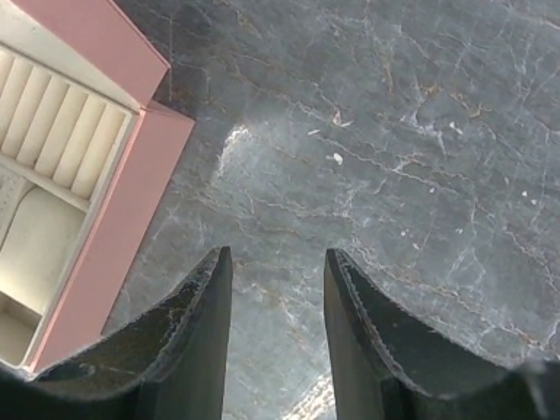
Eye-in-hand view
Which one is farther, camera-wise: point [148, 349] or point [56, 220]?
point [56, 220]
Which is closer to the camera if you compare point [422, 378] and point [366, 199]?
point [422, 378]
Determine whether point [528, 101] is located at a distance greater than 54cm from the camera. Reply YES or NO.
NO
What's the camera depth reading for point [334, 207]?
about 37.4cm
Find the real distance, not the image one, between point [56, 220] and point [422, 378].
about 30.4cm
